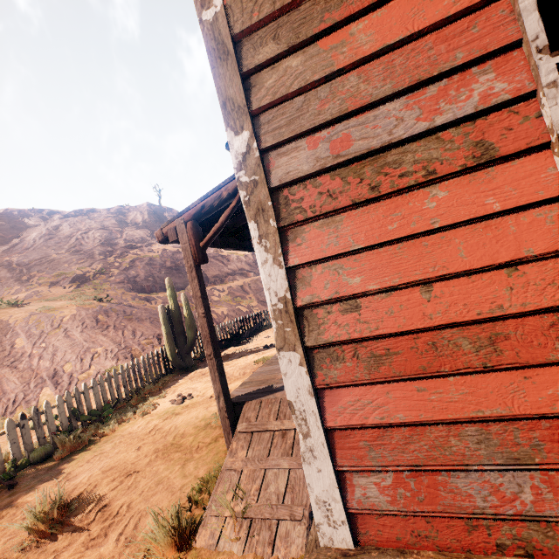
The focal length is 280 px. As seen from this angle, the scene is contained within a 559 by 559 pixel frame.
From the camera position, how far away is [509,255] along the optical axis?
1157mm

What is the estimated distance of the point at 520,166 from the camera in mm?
1144

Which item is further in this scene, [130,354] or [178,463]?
[130,354]

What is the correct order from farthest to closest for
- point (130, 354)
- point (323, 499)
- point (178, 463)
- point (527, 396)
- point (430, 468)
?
point (130, 354) > point (178, 463) > point (323, 499) > point (430, 468) > point (527, 396)

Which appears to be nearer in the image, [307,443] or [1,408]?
[307,443]

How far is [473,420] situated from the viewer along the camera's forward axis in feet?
4.03

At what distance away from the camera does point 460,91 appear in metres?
1.20

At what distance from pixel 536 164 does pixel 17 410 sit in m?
12.6

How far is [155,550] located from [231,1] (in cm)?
402

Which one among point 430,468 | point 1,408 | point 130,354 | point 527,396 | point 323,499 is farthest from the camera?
point 130,354

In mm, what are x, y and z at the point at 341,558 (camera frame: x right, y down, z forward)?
(302, 1371, 1373)

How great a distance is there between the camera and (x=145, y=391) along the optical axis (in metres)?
8.16

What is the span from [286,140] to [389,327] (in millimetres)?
1072

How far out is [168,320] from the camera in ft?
31.9

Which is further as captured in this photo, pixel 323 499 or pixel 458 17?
pixel 323 499

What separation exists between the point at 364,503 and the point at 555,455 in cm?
85

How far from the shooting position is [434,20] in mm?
1206

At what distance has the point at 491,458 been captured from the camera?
1.21m

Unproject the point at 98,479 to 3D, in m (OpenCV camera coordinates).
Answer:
(-2.60, 2.87, 4.01)

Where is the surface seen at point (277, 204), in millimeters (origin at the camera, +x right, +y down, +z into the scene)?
(-12, -397, 1485)

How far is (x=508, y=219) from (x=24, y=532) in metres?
5.48

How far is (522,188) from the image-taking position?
114 centimetres

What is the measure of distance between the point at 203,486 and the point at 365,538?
2.48 meters
